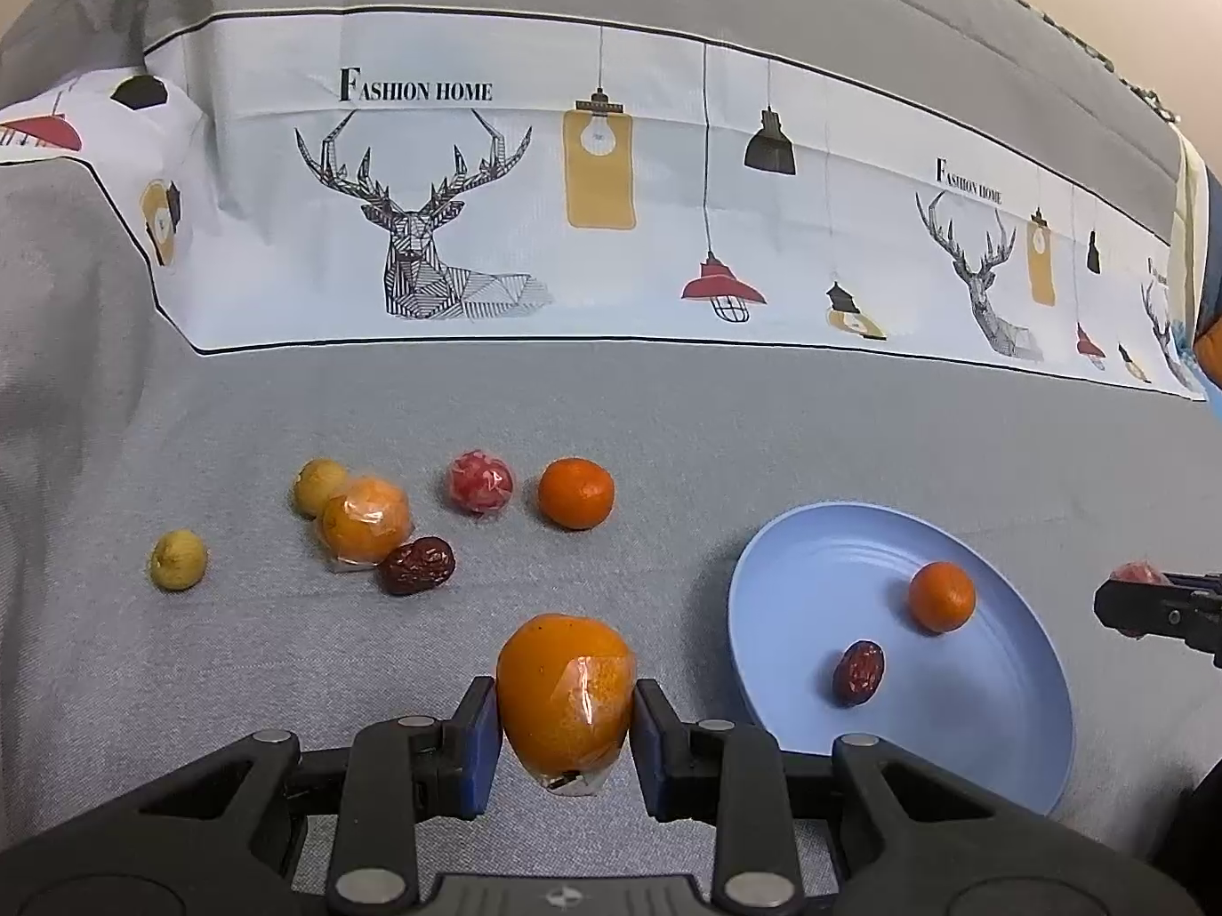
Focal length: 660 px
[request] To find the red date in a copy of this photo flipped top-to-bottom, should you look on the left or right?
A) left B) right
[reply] B) right
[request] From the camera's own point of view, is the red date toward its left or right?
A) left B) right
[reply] B) right
